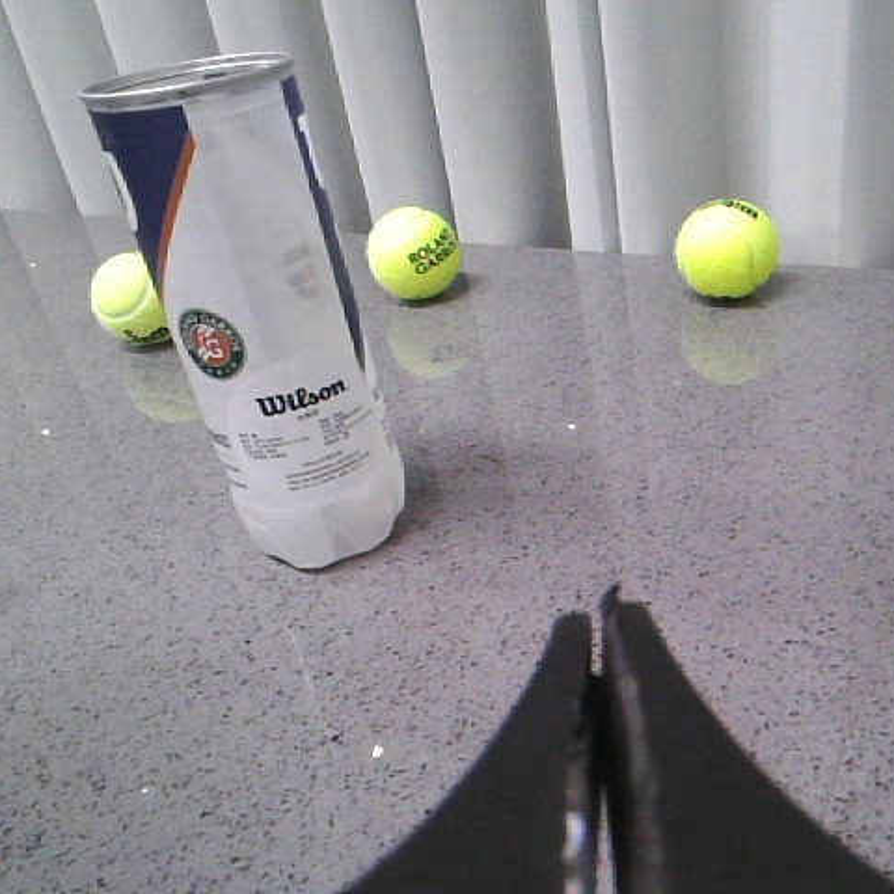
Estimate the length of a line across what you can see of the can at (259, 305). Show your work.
True size ≈ 6.9 cm
Edges: (175, 337), (346, 273)
Size in the image = √((346 − 175)² + (337 − 273)²) = 183 px
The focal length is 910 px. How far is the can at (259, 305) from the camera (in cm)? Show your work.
Distance from the camera = focal length × true size ÷ size in the image = 910 × 6.9 ÷ 183 = 34.3 cm
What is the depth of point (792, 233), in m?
0.679
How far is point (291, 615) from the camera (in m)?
0.389
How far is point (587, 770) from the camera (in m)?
0.077
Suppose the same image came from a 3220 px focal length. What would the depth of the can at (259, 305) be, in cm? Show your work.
Distance from the camera = focal length × true size ÷ size in the image = 3220 × 6.9 ÷ 183 = 121.4 cm
